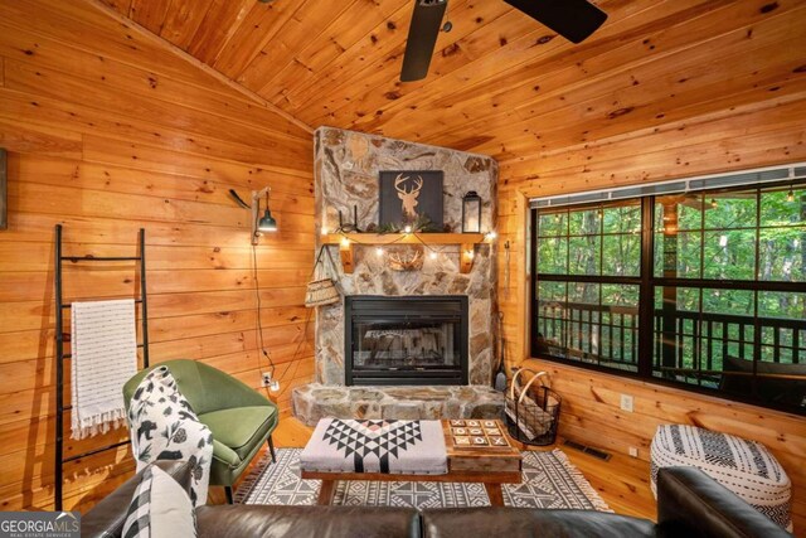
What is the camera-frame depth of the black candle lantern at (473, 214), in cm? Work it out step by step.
Edges: (471, 190), (471, 233)
Real size across the view: about 39.0 cm
Apparent size = 233 - 190 = 43 px
Focal length: about 360 px
Depth = focal length * real size / apparent size = 360 * 39.0 / 43 = 326.5 cm
